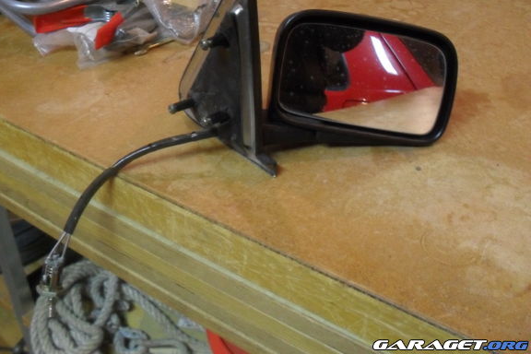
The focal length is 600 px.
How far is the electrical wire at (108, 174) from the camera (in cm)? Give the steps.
Edges: (208, 128), (44, 295)
True size ~ 24.0 cm
Size in pixels = sqrt((208 - 44)**2 + (295 - 128)**2) = 234 px
Depth = focal length * true size / size in pixels = 600 * 24.0 / 234 = 61.5 cm
